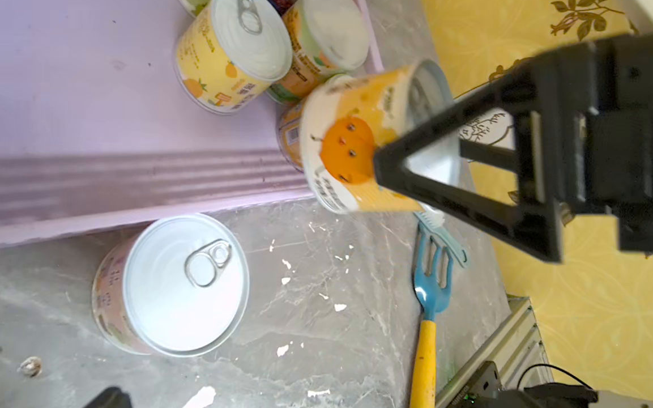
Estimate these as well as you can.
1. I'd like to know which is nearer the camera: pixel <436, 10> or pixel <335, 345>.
Pixel <335, 345>
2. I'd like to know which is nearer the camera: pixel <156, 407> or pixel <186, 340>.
Pixel <186, 340>
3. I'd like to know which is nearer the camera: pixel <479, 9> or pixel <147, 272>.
Pixel <147, 272>
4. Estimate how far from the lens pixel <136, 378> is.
23.7 cm
